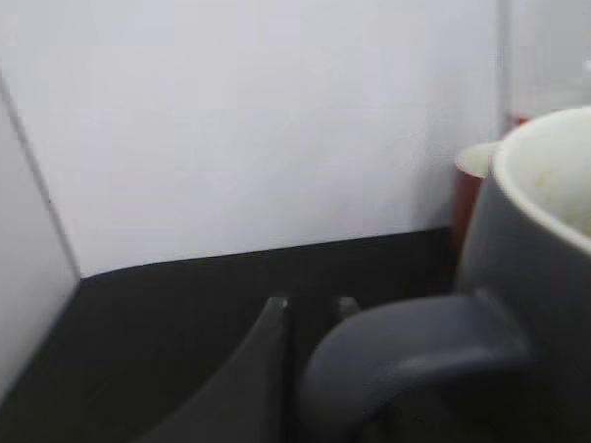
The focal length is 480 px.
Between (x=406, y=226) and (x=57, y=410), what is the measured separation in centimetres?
30.3

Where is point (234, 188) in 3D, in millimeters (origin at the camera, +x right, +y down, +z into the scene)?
(-53, -29, 421)

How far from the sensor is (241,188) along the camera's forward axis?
1.383 feet

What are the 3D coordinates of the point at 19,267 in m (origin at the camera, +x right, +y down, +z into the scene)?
(-0.205, 0.034, 0.366)

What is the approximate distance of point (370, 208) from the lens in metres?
0.43

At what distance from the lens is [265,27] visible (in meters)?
0.36

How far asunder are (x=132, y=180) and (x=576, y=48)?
1.226 feet

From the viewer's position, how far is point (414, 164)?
16.40 inches

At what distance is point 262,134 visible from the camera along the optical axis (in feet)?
1.32

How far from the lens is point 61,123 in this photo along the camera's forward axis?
391mm

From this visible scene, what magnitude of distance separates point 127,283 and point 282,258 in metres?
0.14

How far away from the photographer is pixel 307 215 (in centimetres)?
43.4

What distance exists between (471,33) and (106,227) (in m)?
0.34

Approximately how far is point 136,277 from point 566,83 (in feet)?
1.29

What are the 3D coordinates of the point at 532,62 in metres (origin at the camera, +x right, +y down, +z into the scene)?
(0.186, -0.125, 0.375)

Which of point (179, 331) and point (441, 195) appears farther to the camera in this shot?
point (441, 195)

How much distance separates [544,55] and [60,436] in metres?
0.42

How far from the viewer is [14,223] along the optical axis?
0.37m

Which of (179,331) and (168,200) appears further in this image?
(168,200)

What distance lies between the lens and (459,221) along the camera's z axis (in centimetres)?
36.7

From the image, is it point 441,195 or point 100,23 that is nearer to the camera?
point 100,23
